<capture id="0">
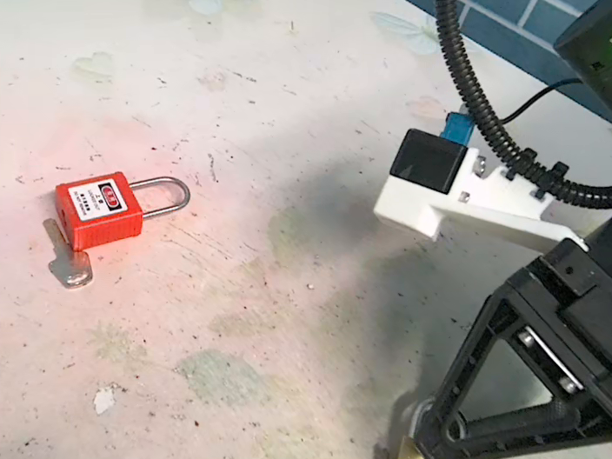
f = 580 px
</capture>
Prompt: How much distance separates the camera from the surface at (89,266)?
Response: around 0.333 m

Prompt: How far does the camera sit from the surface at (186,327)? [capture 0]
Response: around 0.331 m

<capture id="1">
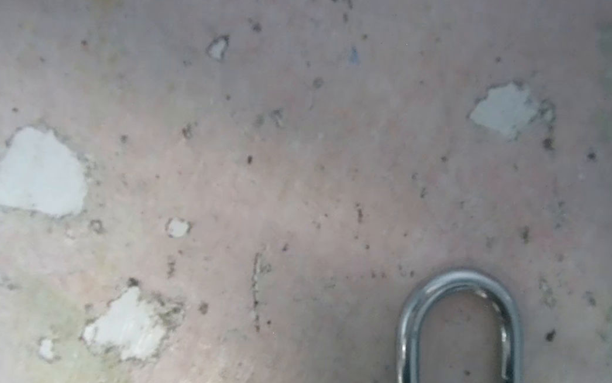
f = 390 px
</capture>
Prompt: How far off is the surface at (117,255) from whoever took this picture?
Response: around 0.092 m

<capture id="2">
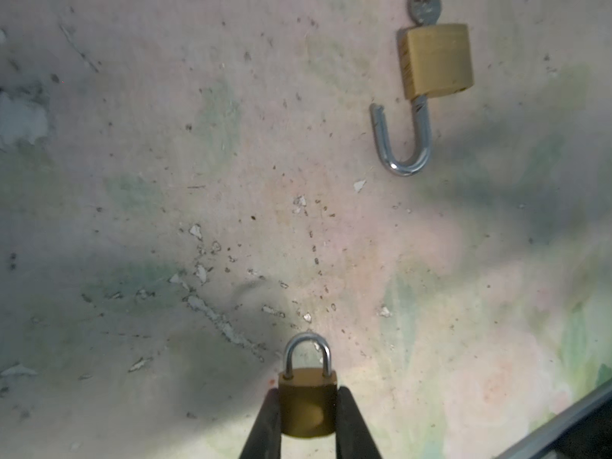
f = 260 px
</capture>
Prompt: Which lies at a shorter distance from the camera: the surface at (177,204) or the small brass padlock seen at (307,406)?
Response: the small brass padlock seen at (307,406)

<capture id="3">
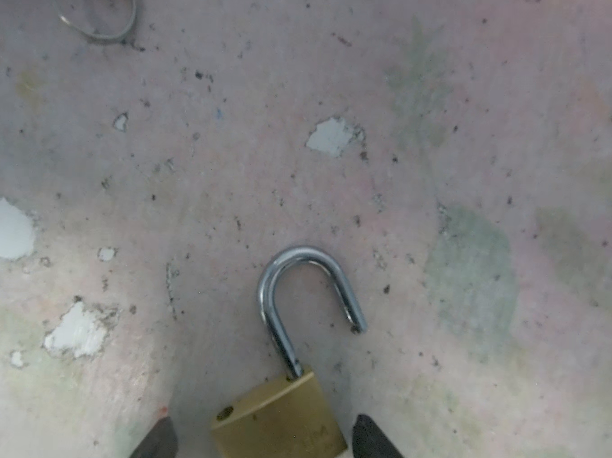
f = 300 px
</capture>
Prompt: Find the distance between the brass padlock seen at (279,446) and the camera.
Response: around 0.084 m

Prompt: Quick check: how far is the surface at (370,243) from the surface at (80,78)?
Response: around 0.096 m

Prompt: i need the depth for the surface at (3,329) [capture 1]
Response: around 0.094 m

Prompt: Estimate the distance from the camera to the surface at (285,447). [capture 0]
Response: around 0.305 m

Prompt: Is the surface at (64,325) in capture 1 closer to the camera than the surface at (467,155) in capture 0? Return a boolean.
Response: true

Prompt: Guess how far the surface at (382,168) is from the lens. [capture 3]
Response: around 0.100 m

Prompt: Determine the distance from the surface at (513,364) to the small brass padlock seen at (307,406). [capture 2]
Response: around 0.164 m

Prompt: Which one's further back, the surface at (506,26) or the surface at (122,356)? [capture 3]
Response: the surface at (506,26)

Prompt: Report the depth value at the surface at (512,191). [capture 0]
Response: around 0.316 m

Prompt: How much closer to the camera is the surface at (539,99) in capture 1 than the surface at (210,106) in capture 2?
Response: 0.024 m

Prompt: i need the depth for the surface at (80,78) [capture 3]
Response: around 0.080 m

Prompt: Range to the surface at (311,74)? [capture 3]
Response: around 0.094 m

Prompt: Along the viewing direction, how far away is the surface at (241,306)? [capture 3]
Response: around 0.091 m

